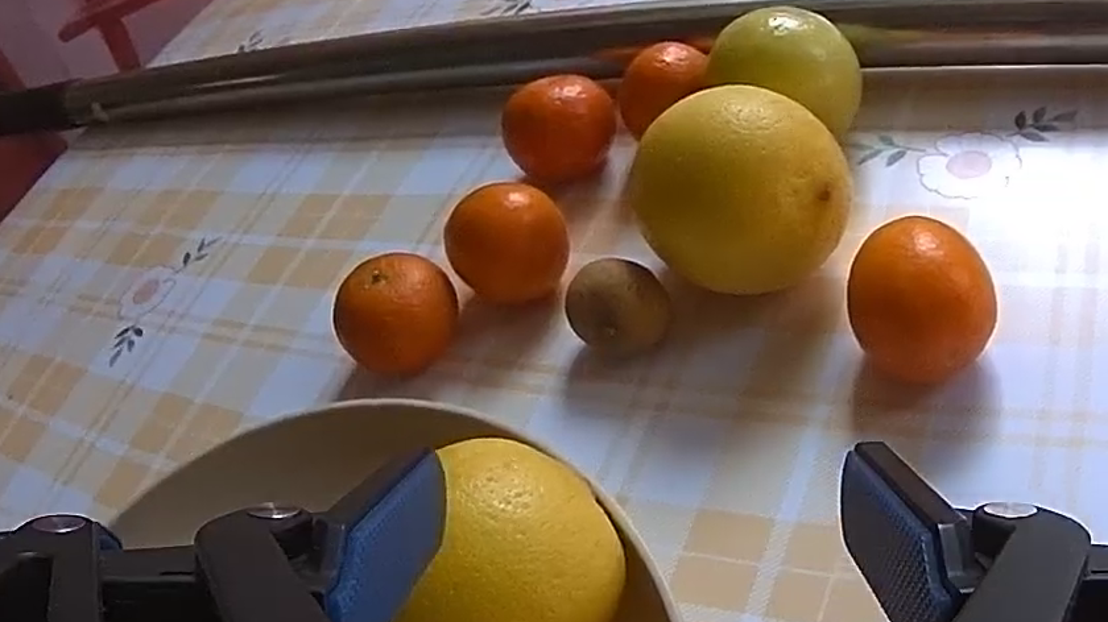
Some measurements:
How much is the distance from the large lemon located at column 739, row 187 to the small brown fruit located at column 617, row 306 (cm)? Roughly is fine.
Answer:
about 5 centimetres
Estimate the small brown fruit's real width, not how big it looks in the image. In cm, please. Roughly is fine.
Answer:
about 3 centimetres
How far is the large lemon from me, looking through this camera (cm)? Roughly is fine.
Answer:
about 24 centimetres
